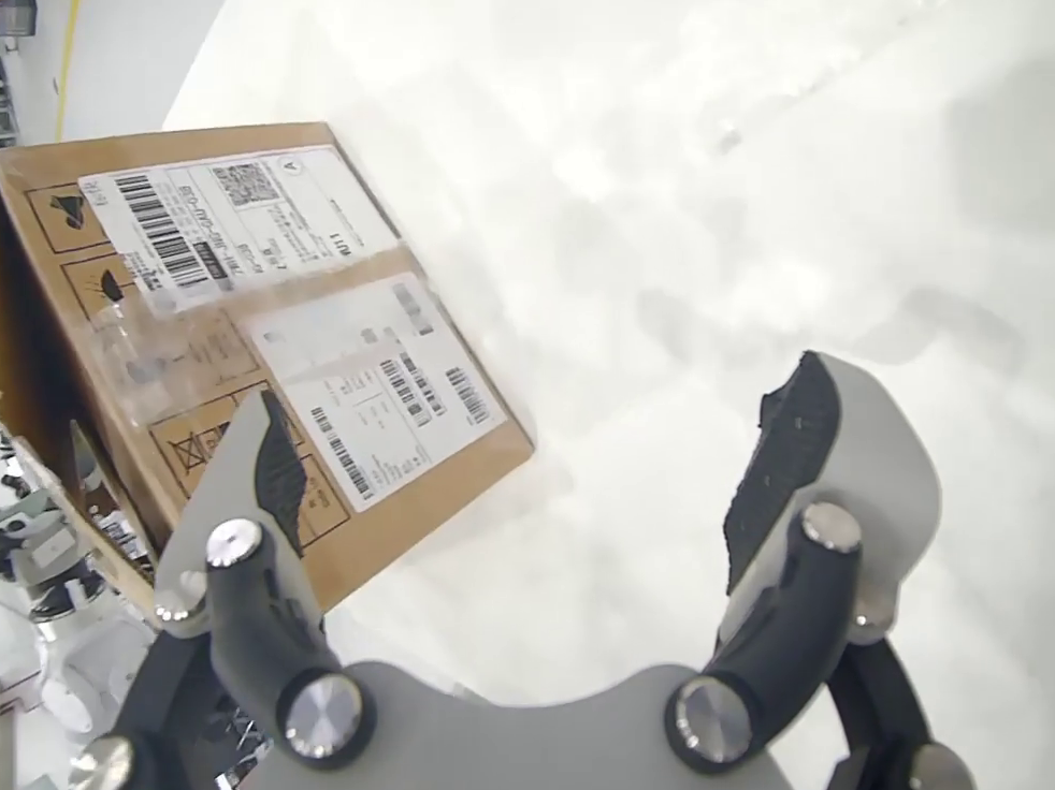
To push the box near <154, 280> out of the shot without it ever being centred, should the camera turn right or left? -> right
Which side of the image, right or left, is farther from the box near <154, 280>? -> right
